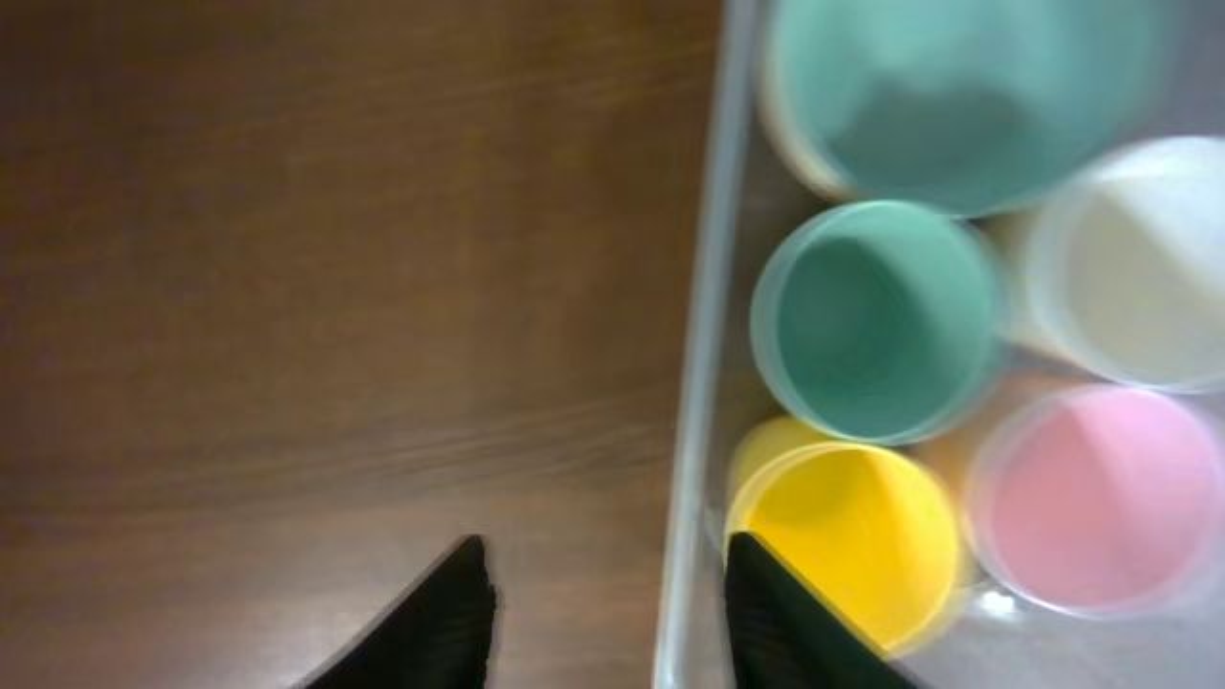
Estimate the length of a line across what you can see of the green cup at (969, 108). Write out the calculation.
Real size ≈ 15.9 cm
Edge pixels: (762, 108), (1145, 108)
Size in the image = 1145 − 762 = 383 px
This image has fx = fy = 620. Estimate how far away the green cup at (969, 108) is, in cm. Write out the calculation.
Depth = focal length × real size ÷ size in the image = 620 × 15.9 ÷ 383 = 25.7 cm
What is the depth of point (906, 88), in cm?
26.9
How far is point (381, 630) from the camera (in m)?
0.066
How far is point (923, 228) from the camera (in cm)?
23.6
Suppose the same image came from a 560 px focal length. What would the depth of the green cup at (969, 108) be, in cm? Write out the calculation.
Depth = focal length × real size ÷ size in the image = 560 × 15.9 ÷ 383 = 23.2 cm
